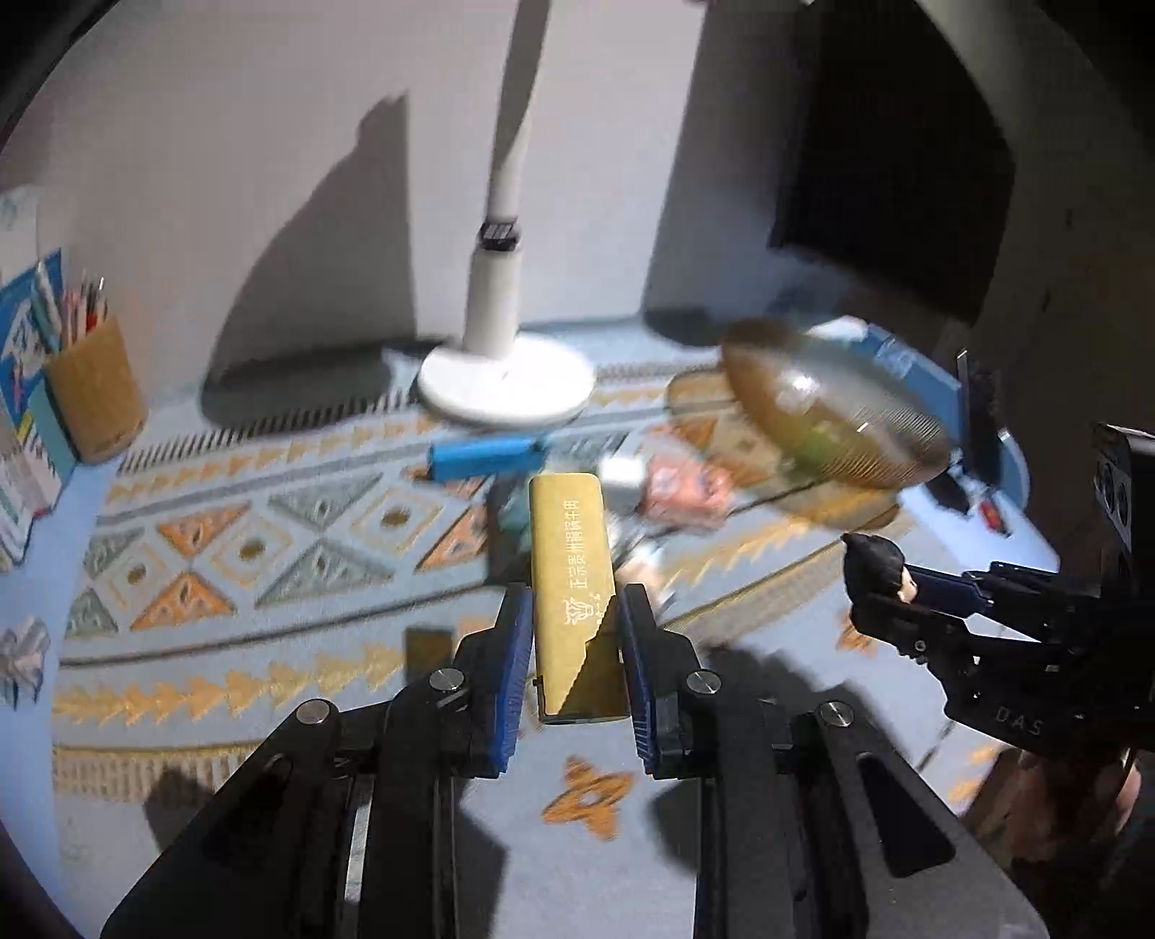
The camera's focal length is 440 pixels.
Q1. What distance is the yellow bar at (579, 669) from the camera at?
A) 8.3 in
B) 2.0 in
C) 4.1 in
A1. C

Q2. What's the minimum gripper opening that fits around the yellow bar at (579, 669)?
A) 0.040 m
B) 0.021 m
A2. B

